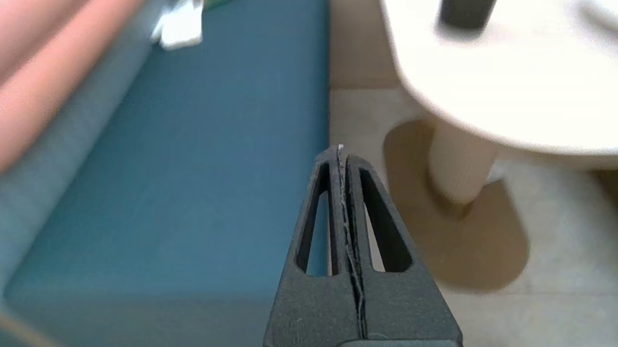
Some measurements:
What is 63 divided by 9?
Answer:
63 divided by 9 is 7.
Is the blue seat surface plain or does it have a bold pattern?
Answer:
The blue seat surface is plain, with no bold pattern.
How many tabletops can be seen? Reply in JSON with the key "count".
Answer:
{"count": 1}
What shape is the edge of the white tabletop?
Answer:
The edge of the white tabletop is curved.
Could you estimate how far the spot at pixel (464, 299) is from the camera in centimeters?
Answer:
103.0
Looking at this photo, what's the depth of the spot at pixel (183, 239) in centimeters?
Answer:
67.8
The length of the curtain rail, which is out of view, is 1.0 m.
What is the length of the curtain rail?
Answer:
The curtain rail is 1.0 m long.
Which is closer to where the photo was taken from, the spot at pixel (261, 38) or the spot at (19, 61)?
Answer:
spot at (19, 61)
